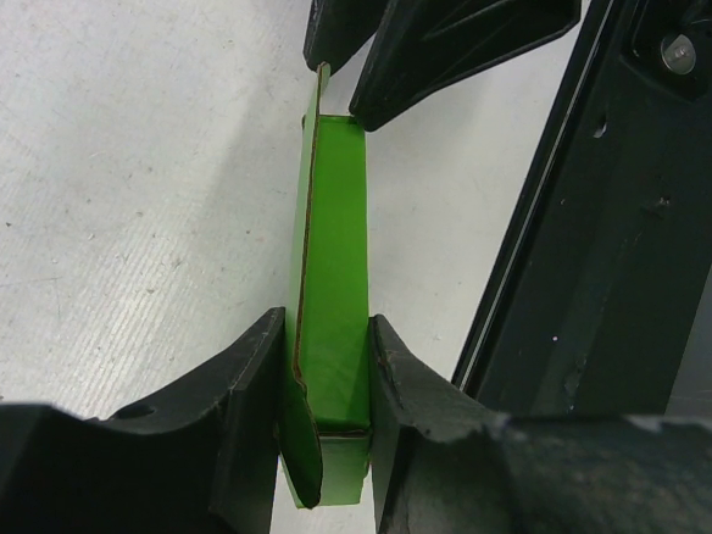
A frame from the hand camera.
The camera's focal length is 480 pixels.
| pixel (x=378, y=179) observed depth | 10.9 in |
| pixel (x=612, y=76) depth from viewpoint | 12.9 in |
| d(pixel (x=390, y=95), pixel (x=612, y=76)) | 9.5 in |
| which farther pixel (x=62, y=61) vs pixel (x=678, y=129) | Pixel (x=678, y=129) |
